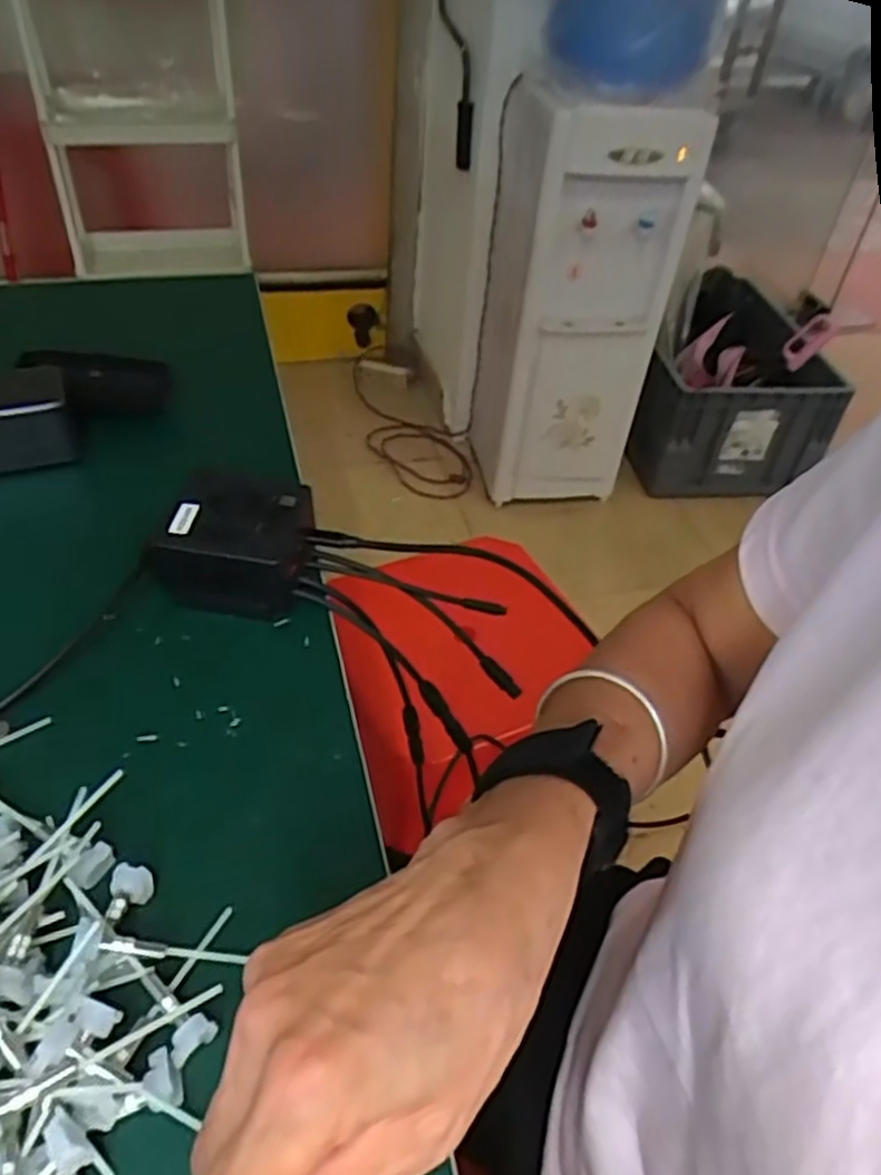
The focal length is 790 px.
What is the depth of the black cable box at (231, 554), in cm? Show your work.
Endpoints: (150, 543), (302, 571)
Real size ≈ 9.3 cm
Apparent size = sqrt((302 - 150)^2 + (571 - 543)^2) = 155 px
Depth = focal length * real size / apparent size = 790 * 9.3 / 155 = 47.4 cm
